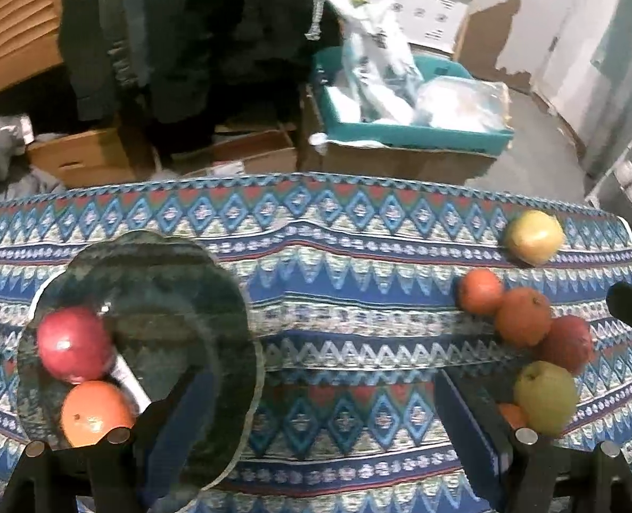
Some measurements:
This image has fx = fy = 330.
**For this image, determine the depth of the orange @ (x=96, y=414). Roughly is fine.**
approx. 182 mm

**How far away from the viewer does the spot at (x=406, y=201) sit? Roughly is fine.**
approx. 346 mm

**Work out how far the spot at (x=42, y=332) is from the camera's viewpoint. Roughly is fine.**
approx. 192 mm

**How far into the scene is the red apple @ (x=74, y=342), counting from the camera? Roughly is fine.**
approx. 204 mm

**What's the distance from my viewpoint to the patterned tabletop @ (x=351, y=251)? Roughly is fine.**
approx. 311 mm

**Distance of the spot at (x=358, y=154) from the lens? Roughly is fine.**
approx. 508 mm

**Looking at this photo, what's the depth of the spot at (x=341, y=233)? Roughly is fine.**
approx. 318 mm

